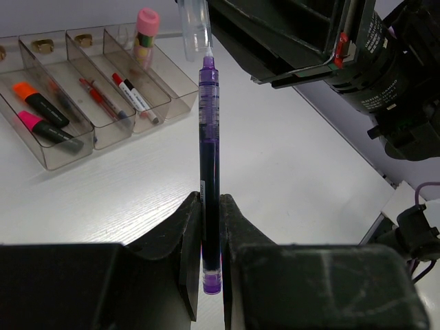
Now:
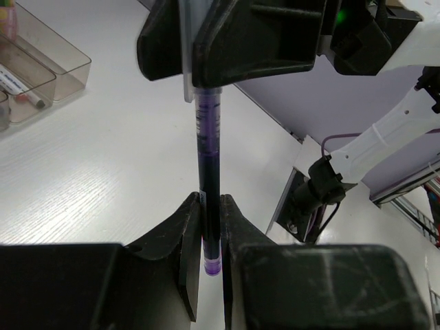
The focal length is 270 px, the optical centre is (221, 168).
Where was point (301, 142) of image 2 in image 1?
[395, 187]
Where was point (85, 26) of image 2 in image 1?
[199, 61]
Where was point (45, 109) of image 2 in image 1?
[158, 125]
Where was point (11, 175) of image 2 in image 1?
[125, 173]
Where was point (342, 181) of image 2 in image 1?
[438, 237]
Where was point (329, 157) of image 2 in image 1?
[423, 206]
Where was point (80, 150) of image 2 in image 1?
[177, 161]
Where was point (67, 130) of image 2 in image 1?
[171, 143]
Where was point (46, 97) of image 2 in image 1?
[160, 116]
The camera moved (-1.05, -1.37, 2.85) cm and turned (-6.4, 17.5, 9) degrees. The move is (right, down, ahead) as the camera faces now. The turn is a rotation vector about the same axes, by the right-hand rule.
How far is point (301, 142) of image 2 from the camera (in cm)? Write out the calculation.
In image 1: (395, 187)
Lens distortion: small
Corrected for the turn = (395, 187) rotated by (6.4, -17.5, -9) degrees = (294, 138)
Shift in x = 294 - 301 = -7 px, too small to triangulate
Depth by eye ≈ 83.8 cm
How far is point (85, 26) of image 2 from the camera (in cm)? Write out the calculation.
In image 1: (199, 61)
Lens distortion: small
Corrected for the turn = (199, 61) rotated by (6.4, -17.5, -9) degrees = (85, 25)
Shift in y = 25 - 26 = -1 px, too small to triangulate
Depth by eye ≈ 60.2 cm
